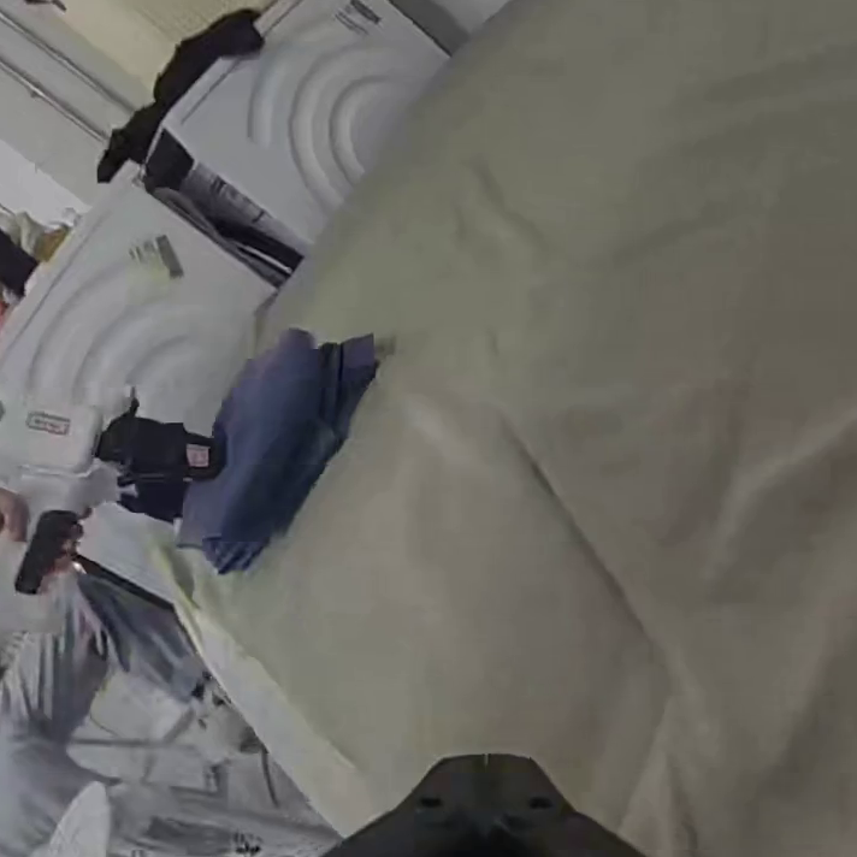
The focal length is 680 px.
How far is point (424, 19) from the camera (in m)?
1.368
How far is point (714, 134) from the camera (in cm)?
32.6
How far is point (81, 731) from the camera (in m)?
1.156
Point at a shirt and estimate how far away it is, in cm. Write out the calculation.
Position in the image: (291, 414)
Edge pixels: (205, 558), (329, 343)
Size in pixels = √((329 − 205)² + (558 − 343)²) = 248 px
Physical size ≈ 17.9 cm
Depth = focal length × physical size ÷ size in pixels = 680 × 17.9 ÷ 248 = 49.1 cm
